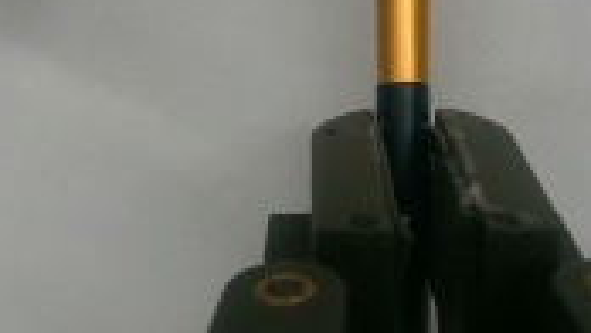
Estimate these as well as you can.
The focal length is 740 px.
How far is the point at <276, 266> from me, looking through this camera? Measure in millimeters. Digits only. 76
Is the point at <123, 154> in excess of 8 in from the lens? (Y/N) N
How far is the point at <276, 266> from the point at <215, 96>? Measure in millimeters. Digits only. 53
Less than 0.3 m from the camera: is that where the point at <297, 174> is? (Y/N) Y
